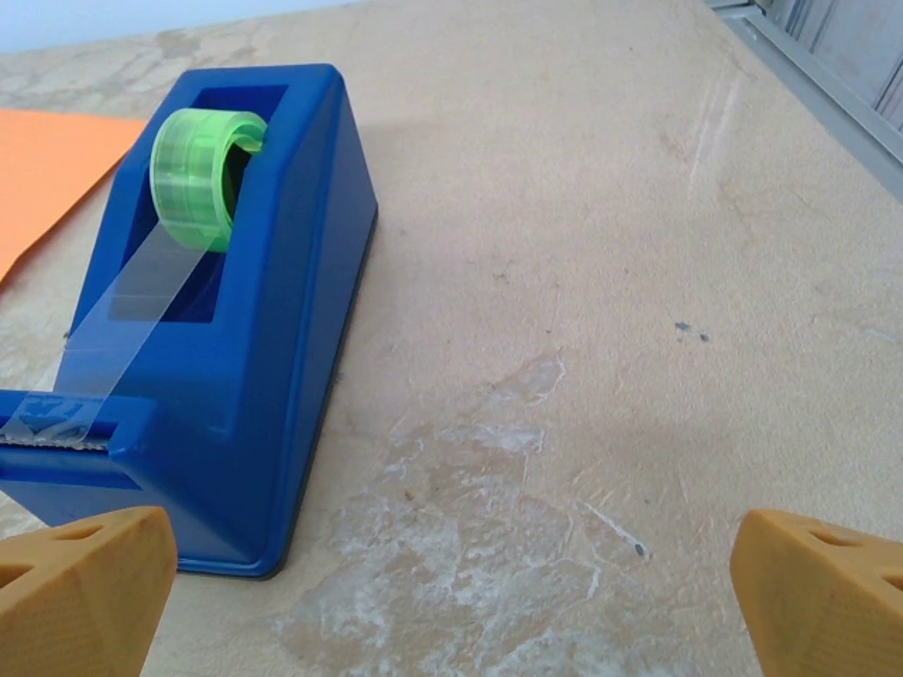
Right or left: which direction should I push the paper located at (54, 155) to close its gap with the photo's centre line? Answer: right
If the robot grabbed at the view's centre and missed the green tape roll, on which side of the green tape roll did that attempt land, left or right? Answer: right
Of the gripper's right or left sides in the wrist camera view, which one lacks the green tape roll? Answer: right
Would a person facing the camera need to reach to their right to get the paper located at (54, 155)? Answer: yes
